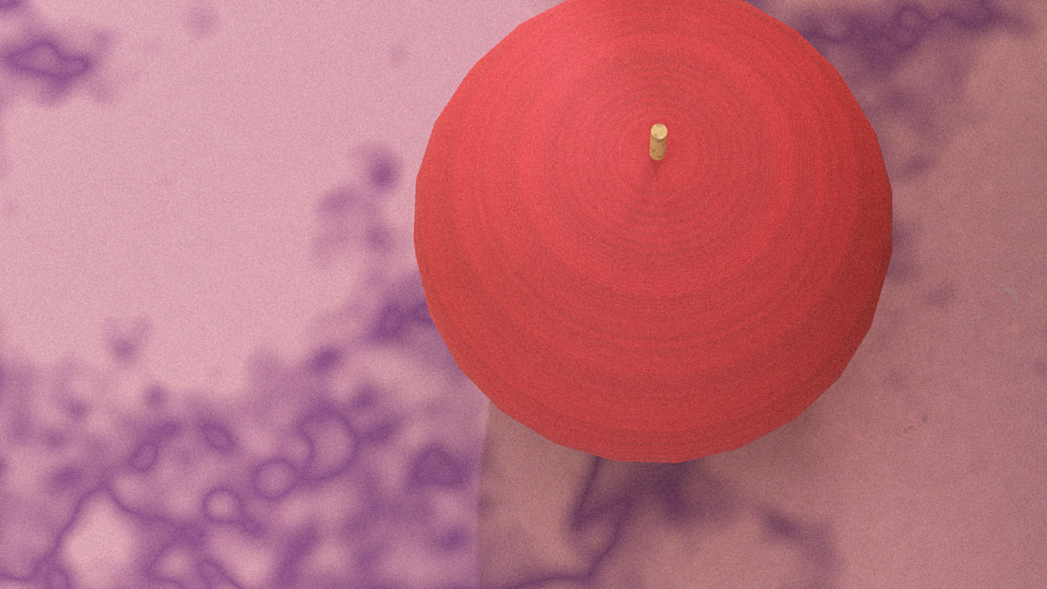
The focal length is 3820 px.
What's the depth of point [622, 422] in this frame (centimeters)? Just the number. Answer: 62
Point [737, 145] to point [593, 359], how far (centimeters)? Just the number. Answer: 4
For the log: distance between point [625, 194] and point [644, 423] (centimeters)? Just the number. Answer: 4
